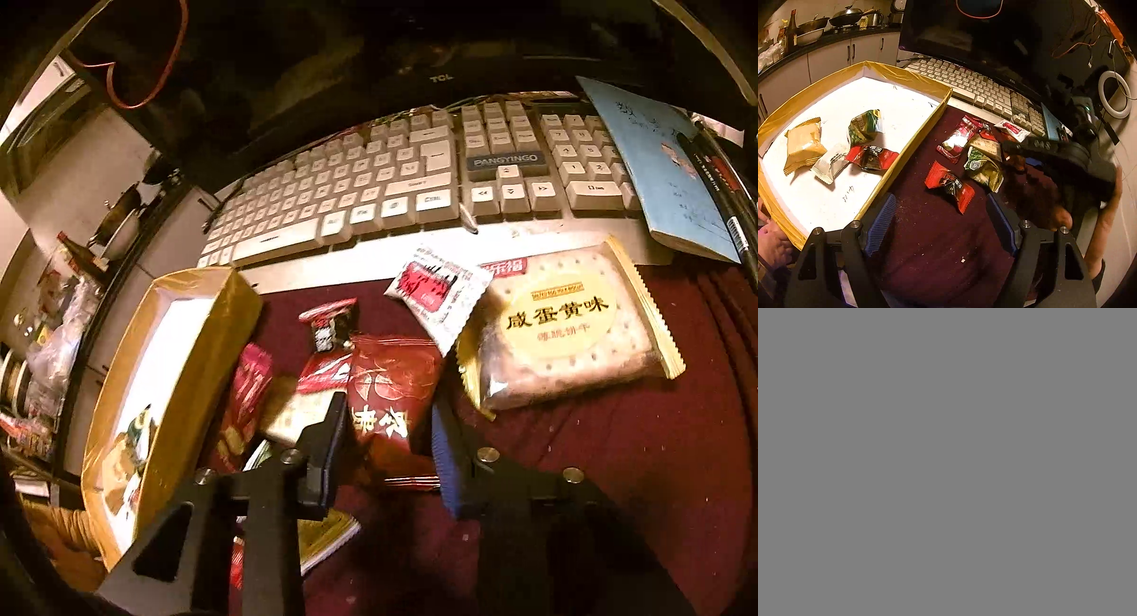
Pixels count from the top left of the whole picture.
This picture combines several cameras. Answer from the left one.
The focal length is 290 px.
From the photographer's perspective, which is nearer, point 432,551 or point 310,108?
point 432,551

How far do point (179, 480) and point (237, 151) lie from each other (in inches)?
13.64

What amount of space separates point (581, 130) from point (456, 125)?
0.10 m

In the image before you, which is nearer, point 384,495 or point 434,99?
point 384,495

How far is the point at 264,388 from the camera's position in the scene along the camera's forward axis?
0.15 meters

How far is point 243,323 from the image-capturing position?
0.654 feet

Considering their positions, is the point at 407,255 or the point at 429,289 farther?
the point at 407,255

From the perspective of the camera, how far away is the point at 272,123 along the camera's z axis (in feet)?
0.79

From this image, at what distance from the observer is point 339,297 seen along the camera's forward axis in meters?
0.19

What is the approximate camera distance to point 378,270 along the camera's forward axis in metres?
0.19

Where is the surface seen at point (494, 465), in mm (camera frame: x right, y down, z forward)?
(31, 40, 73)

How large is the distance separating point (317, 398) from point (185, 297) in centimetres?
26.9

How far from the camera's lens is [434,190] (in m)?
0.17

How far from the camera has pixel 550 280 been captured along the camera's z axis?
0.377 feet

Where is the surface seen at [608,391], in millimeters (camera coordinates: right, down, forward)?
(97, 29, 97)

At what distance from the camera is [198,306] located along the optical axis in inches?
10.66

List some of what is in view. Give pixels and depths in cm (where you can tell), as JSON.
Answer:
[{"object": "blue notebook", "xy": [662, 165]}, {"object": "keyboard", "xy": [379, 189], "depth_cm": 19.0}, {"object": "large biscuit packet", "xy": [564, 332], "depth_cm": 10.1}, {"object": "white-and-red sachet", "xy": [440, 293], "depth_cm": 13.1}, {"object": "maroon cloth", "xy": [615, 450], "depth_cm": 8.4}, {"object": "dark red snack packet", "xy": [393, 370], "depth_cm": 11.7}]

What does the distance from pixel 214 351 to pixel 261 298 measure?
66 mm
